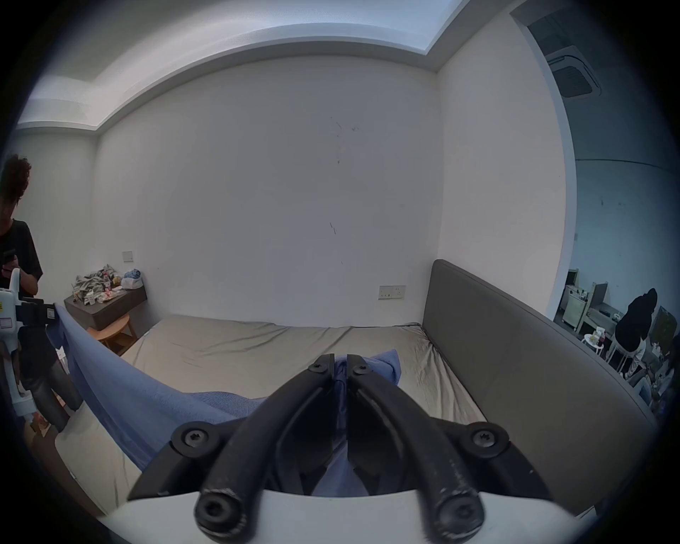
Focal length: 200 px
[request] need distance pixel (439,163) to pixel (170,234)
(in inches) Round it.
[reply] 75
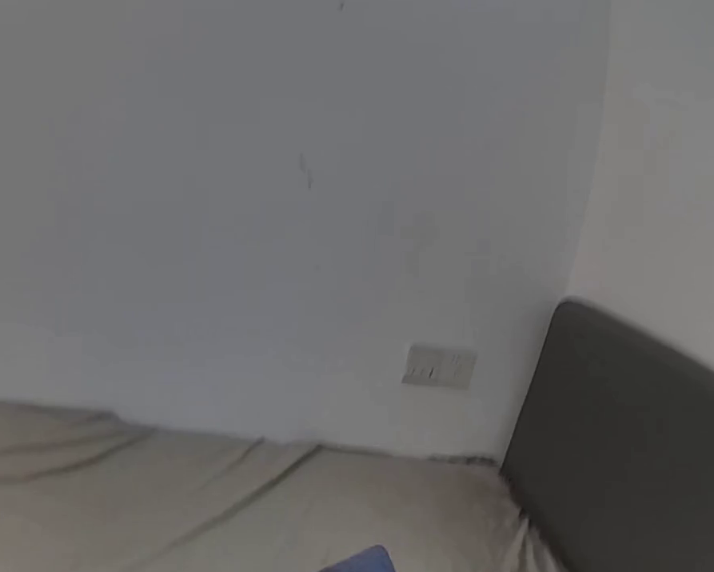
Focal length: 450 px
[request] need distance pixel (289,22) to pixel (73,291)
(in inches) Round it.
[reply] 31
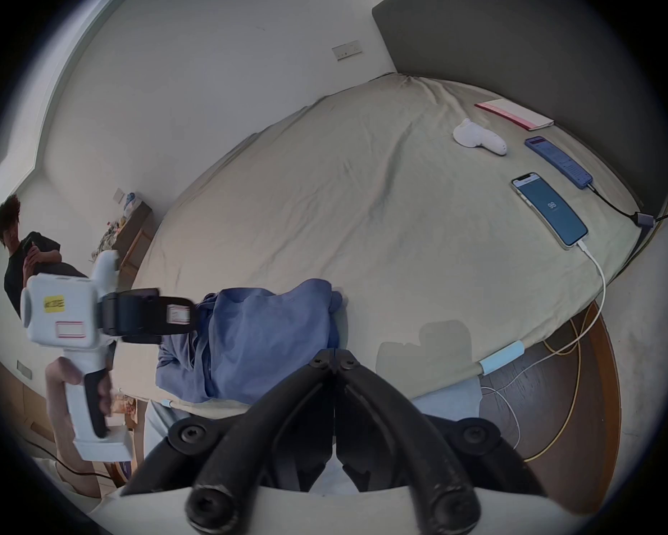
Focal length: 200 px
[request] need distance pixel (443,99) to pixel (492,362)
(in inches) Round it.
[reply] 30
